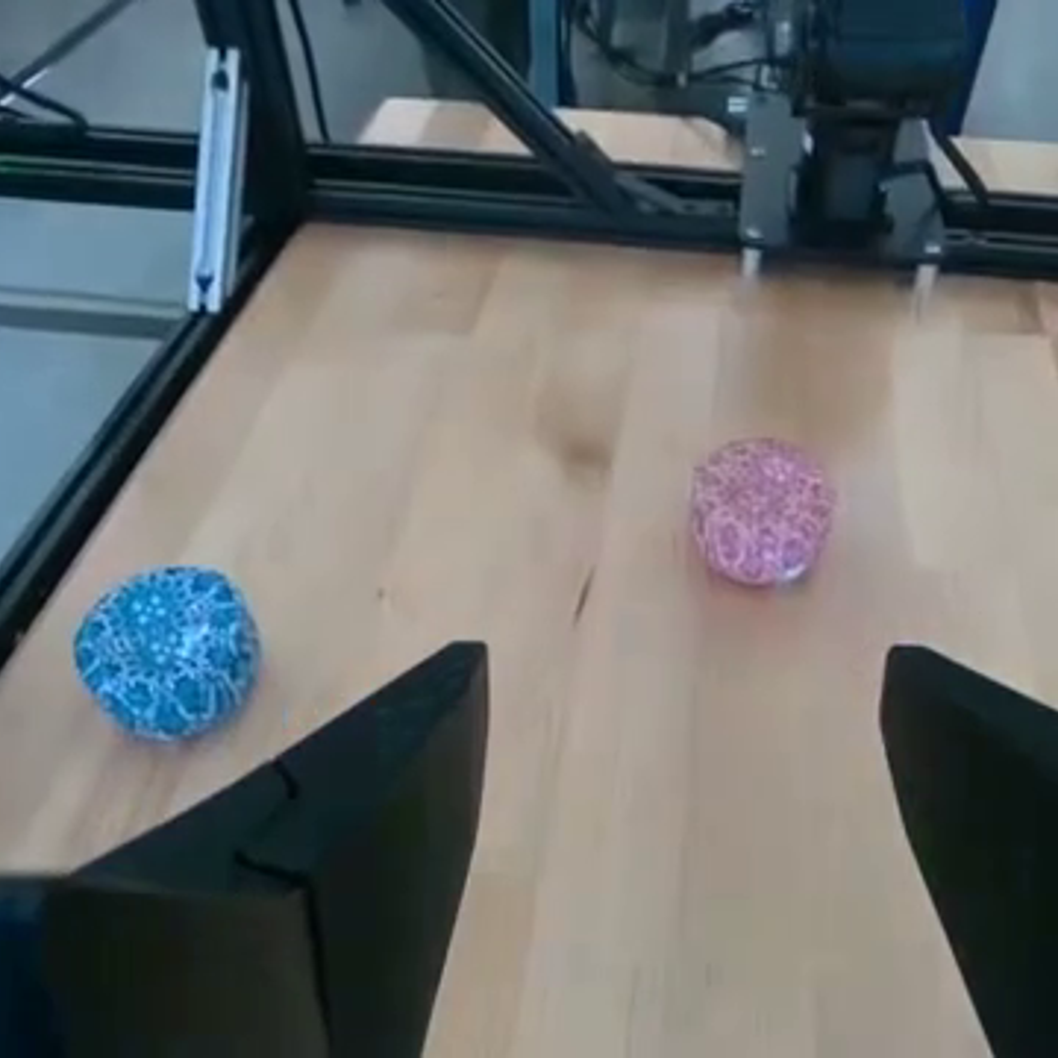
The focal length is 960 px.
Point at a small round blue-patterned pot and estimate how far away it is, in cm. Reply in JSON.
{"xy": [171, 633], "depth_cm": 35.1}
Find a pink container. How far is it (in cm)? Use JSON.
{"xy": [759, 486], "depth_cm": 40.7}
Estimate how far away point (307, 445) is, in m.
0.481
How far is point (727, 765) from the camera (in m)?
0.362
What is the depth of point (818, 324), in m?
0.555
